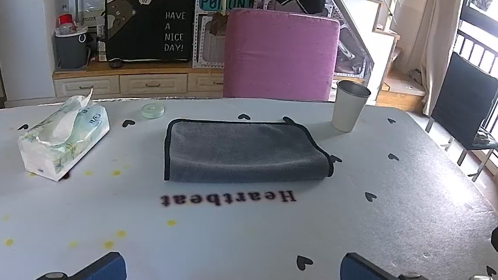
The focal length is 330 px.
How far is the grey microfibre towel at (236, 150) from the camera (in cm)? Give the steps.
Actual span: about 29.5 cm
Edges: (165, 151), (321, 149)
Span in the image = sqrt((321 - 165)^2 + (151 - 149)^2) = 156 px
Depth = focal length * actual span / span in the image = 330 * 29.5 / 156 = 62.4 cm
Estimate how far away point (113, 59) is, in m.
2.087
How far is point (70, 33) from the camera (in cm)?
190.1
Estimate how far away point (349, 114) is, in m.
0.698
